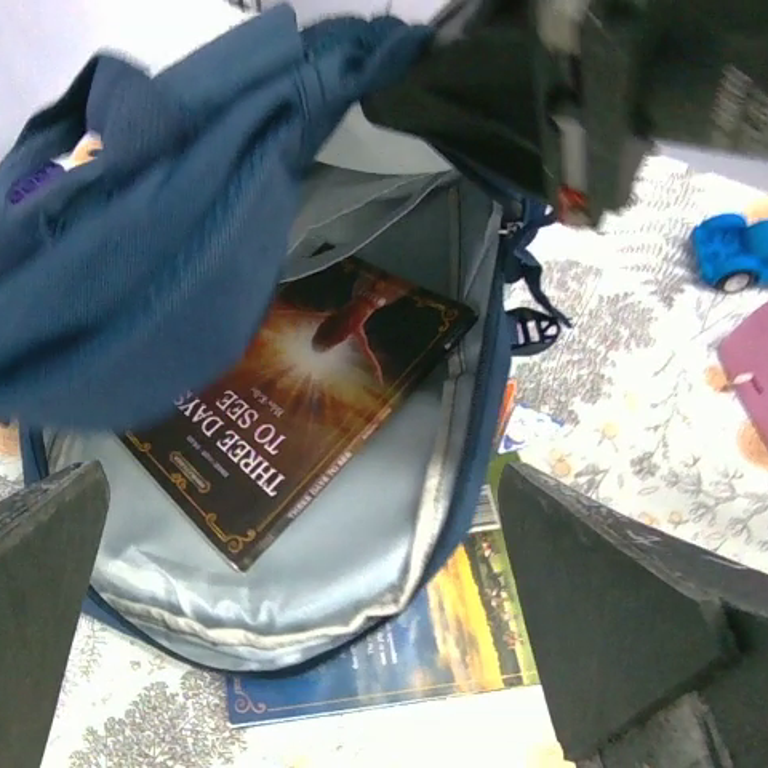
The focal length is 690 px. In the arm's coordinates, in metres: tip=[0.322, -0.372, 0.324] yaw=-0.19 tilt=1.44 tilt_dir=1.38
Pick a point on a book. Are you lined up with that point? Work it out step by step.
Book: at (245, 455)
Going straight down, the gripper lands at: (328, 697)
Offset right in the image ≈ -0.045 m
Offset up in the image ≈ 0.124 m
Image right, in the arm's axes = (cos(yaw), sin(yaw)) = (cos(-0.19), sin(-0.19)) = (0.982, -0.189)
Image up, in the arm's axes = (-sin(yaw), cos(yaw)) = (0.189, 0.982)
Move = offset right × image right + offset up × image up = -0.045 × (0.982, -0.189) + 0.124 × (0.189, 0.982) = (-0.021, 0.130) m
New position = tip + move = (0.322, -0.372) + (-0.021, 0.130) = (0.301, -0.242) m
Length of the move = √((-0.021)² + 0.130²) = 0.132 m
Lined up (within 0.02 m)? 0.132 ≥ 0.02, so no
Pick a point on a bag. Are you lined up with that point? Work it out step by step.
Bag: at (88, 376)
Going straight down, the gripper lands at: (328, 697)
Offset right in the image ≈ -0.066 m
Offset up in the image ≈ 0.054 m
Image right, in the arm's axes = (cos(yaw), sin(yaw)) = (cos(-0.19), sin(-0.19)) = (0.982, -0.189)
Image up, in the arm's axes = (-sin(yaw), cos(yaw)) = (0.189, 0.982)
Move = offset right × image right + offset up × image up = -0.066 × (0.982, -0.189) + 0.054 × (0.189, 0.982) = (-0.055, 0.066) m
New position = tip + move = (0.322, -0.372) + (-0.055, 0.066) = (0.267, -0.306) m
Length of the move = √((-0.055)² + 0.066²) = 0.086 m
Lined up (within 0.02 m)? 0.086 ≥ 0.02, so no
